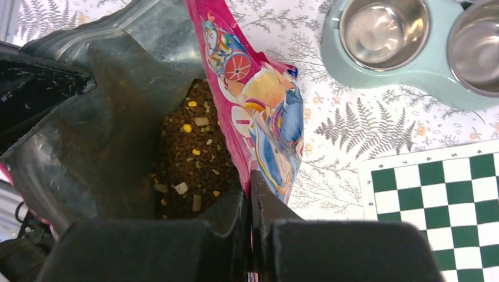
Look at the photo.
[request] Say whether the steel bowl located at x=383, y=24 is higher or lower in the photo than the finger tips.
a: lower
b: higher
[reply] b: higher
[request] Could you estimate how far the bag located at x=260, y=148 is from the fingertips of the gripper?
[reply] 17 millimetres.
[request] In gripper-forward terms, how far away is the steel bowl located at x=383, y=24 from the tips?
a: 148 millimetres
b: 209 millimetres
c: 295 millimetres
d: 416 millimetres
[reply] c: 295 millimetres
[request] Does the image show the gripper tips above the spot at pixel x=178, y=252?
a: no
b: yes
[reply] b: yes
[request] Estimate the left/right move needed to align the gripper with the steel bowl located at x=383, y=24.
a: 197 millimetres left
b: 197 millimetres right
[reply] b: 197 millimetres right
